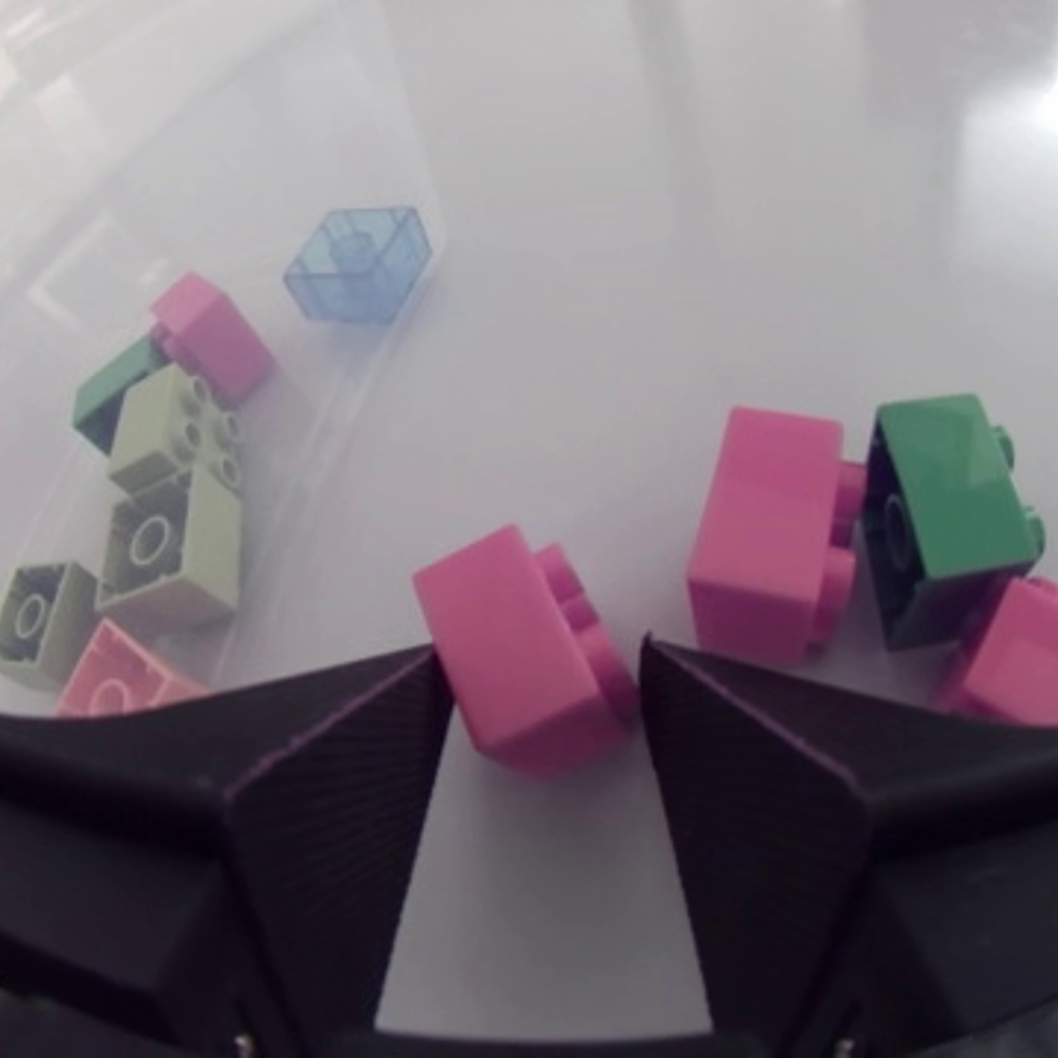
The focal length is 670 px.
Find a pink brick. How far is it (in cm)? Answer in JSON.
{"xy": [545, 686], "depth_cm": 9.2}
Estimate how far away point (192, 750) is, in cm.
4.3
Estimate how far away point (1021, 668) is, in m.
0.070
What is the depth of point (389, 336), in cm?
18.8
